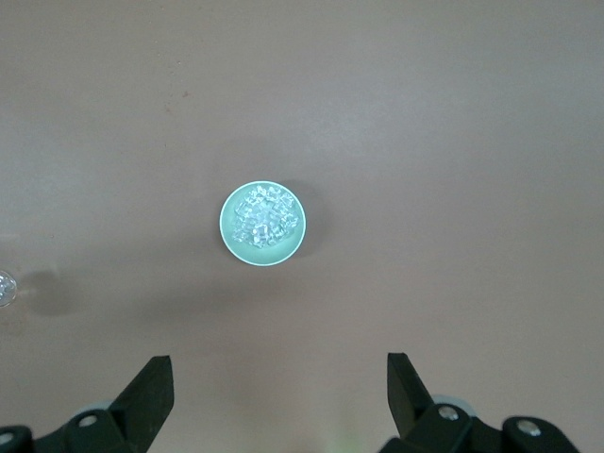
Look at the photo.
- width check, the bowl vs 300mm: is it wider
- no
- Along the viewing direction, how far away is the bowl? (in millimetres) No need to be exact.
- approximately 592mm
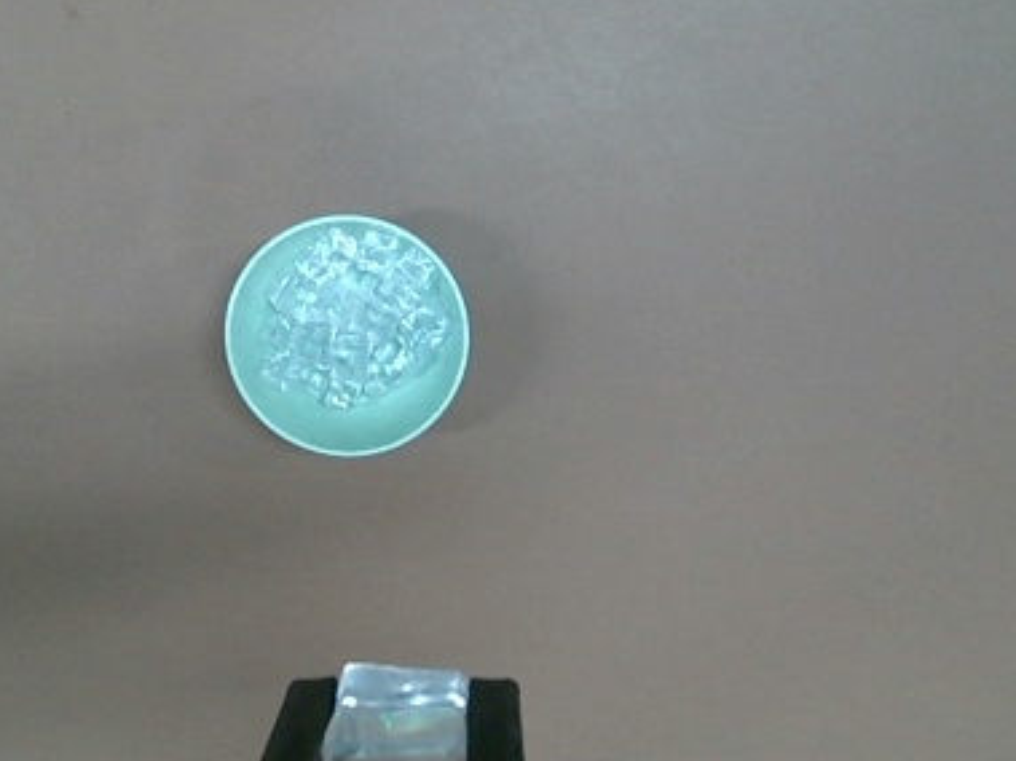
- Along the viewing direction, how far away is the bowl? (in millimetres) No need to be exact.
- approximately 589mm
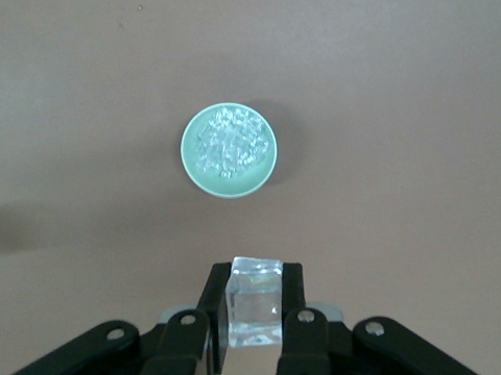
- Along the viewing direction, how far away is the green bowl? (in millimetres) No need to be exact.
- approximately 589mm
